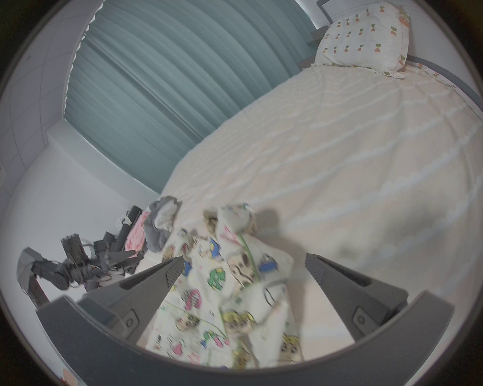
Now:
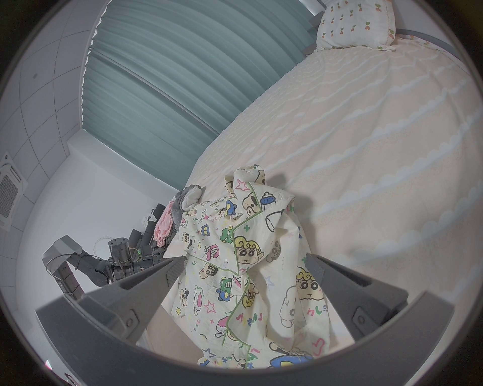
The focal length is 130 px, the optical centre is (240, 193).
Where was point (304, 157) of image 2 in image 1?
[297, 199]
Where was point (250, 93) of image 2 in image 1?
[239, 100]
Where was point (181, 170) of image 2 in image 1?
[160, 172]
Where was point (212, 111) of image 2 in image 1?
[198, 114]
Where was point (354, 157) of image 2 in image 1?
[356, 214]
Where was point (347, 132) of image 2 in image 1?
[351, 177]
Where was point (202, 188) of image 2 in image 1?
[178, 203]
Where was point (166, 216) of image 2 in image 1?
[139, 229]
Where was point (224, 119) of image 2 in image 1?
[209, 124]
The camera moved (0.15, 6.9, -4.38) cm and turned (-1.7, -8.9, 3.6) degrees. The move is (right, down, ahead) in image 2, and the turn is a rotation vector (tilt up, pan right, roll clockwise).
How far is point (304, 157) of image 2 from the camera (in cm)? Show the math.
In image 1: (297, 199)
Lens distortion: too large to triangulate
Estimated depth ≈ 24.1 cm
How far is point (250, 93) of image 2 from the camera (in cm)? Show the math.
In image 1: (239, 100)
Lens distortion: too large to triangulate
Estimated depth ≈ 115.9 cm
